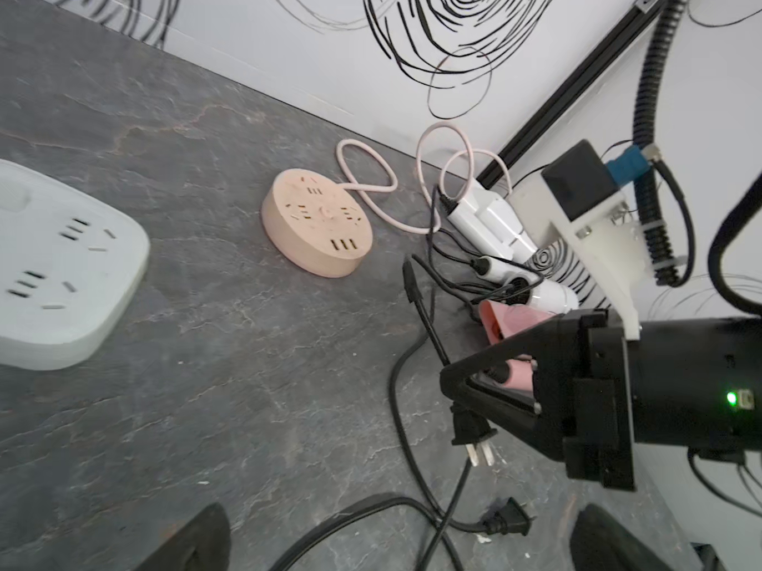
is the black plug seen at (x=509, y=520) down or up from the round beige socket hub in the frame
down
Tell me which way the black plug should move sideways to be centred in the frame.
left
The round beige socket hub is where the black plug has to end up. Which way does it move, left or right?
left
